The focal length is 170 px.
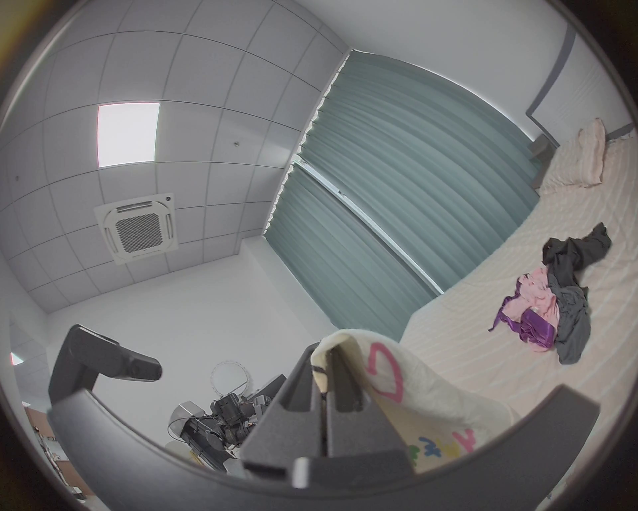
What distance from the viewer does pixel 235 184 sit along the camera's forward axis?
2.067 meters

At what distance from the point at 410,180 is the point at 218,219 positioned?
2.531m

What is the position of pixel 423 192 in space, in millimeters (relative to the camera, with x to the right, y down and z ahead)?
(1034, -618, 1471)

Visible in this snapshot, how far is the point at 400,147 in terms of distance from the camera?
1474mm

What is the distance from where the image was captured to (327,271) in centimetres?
248.0

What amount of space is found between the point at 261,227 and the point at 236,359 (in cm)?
224.8

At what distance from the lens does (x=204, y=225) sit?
7.143 ft

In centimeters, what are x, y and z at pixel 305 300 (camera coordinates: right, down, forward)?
(-20.0, 72.3, 273.4)

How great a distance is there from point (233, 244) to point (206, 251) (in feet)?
1.678

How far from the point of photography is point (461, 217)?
1301 mm

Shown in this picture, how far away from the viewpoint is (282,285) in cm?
274.9

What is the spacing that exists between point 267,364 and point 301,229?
2.031m

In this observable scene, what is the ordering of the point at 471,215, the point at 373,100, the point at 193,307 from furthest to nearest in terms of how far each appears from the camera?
the point at 193,307
the point at 373,100
the point at 471,215

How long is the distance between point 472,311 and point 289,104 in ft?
8.494

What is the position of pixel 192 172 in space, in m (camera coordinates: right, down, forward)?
(-1.399, -0.922, 1.535)

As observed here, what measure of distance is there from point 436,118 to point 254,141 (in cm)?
199.7

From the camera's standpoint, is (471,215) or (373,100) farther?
(373,100)

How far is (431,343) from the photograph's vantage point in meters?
0.823

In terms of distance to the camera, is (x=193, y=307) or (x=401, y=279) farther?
(x=193, y=307)

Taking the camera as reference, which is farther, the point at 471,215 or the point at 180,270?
the point at 180,270

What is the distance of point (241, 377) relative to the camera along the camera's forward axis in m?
1.841

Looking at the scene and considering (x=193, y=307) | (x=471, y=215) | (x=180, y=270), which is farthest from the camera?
(x=180, y=270)

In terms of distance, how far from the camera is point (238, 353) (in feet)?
6.694
